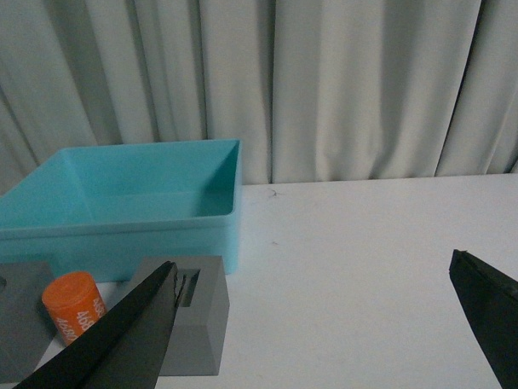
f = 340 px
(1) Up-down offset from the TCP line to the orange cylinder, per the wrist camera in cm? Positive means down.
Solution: 19
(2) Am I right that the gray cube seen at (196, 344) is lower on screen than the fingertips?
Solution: yes
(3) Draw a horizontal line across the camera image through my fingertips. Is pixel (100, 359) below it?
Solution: yes
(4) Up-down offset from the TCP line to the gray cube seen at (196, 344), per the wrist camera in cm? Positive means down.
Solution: 21
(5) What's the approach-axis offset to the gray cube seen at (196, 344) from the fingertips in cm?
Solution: 12
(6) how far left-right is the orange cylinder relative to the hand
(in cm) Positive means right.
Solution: -20
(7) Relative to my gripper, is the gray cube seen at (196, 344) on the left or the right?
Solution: left
